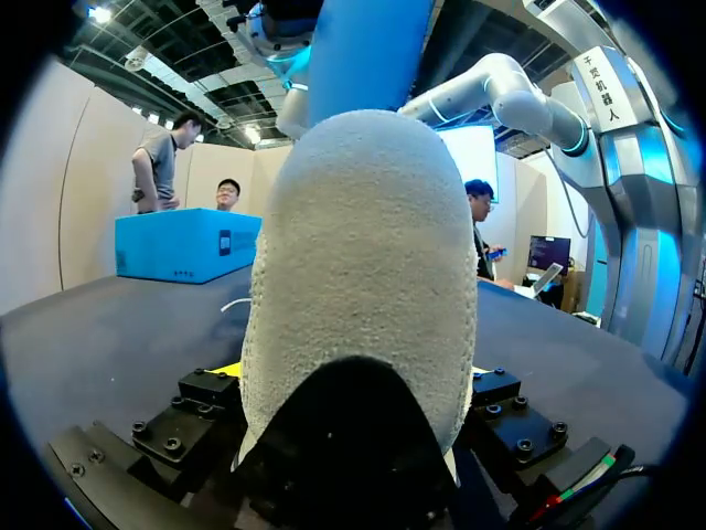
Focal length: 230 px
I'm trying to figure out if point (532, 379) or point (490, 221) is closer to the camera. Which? point (532, 379)
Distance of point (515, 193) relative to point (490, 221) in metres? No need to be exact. 0.5m
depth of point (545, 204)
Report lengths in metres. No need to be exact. 2.1m
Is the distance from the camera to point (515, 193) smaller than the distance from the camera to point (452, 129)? no
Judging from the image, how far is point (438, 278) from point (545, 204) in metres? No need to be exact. 3.3m
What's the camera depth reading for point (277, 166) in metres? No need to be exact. 2.5m
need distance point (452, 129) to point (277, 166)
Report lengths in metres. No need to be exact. 1.9m
